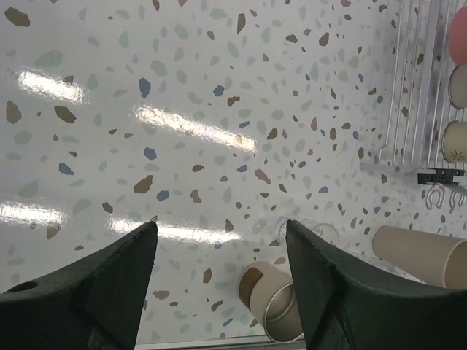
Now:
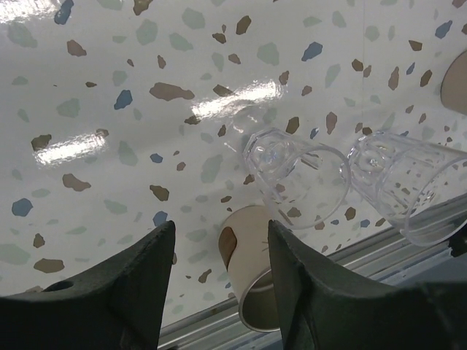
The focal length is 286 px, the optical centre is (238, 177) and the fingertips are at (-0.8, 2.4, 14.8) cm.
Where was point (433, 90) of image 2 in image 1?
[369, 239]
